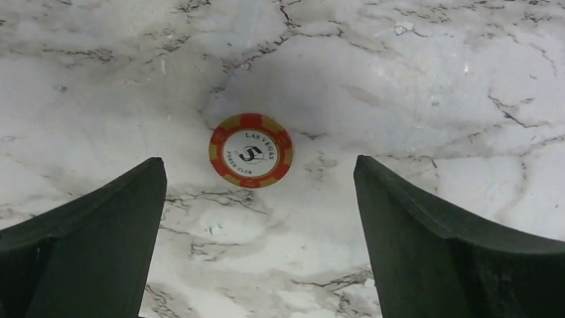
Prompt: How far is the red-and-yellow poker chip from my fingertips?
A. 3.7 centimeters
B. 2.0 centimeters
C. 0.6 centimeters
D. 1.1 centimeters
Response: A

